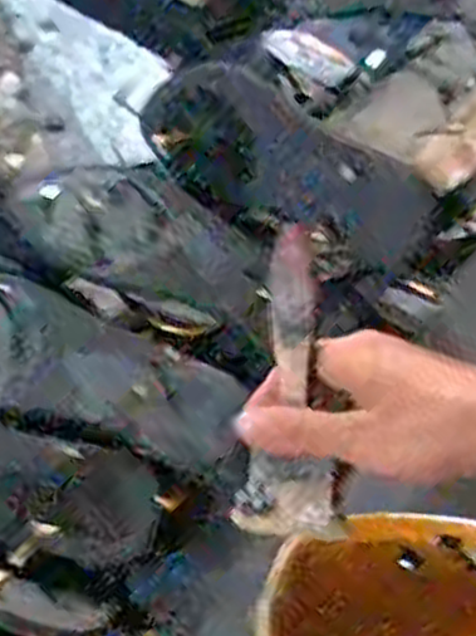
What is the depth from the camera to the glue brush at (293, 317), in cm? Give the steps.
Edges: (303, 225), (253, 535)
Physical size parallel to the image plane ~ 15.1 cm
Apparent size = sqrt((303 - 253)**2 + (535 - 225)**2) = 314 px
Focal length ~ 960 px
Distance from the camera = focal length * physical size / apparent size = 960 * 15.1 / 314 = 46.2 cm
